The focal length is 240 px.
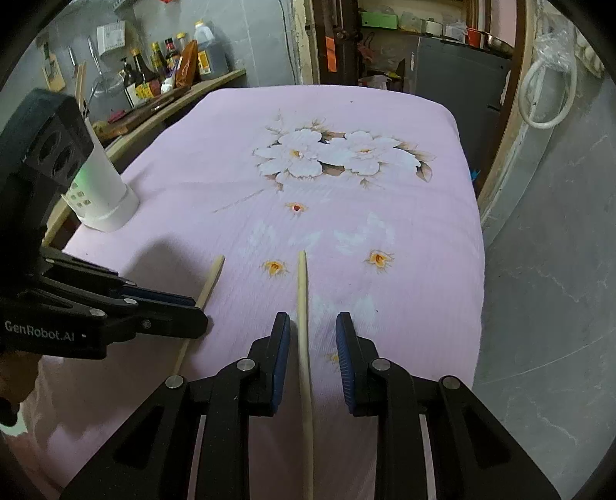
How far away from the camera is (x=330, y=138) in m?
0.244

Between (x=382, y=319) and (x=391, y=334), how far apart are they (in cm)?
1.0

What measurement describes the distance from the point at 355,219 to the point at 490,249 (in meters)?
0.998

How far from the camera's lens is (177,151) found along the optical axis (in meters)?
0.277

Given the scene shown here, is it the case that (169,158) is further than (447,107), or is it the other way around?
(447,107)

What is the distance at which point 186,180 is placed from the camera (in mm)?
228

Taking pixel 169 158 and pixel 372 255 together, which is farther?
pixel 169 158

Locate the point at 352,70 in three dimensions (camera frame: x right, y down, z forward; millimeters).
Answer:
(271, -1190, 1116)

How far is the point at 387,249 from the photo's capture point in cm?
14.8

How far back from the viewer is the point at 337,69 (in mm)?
1074

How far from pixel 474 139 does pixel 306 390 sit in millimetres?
1257

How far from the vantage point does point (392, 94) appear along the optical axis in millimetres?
304

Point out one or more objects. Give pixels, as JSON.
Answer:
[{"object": "white utensil holder", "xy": [103, 192]}, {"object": "coiled white hose", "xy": [546, 96]}]

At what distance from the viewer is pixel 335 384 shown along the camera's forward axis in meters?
0.106

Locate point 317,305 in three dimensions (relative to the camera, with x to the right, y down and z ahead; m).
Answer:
(0.005, 0.026, 0.132)

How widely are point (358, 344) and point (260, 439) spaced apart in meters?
0.072

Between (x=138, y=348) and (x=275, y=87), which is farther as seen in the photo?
(x=275, y=87)

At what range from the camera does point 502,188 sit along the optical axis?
62.1cm
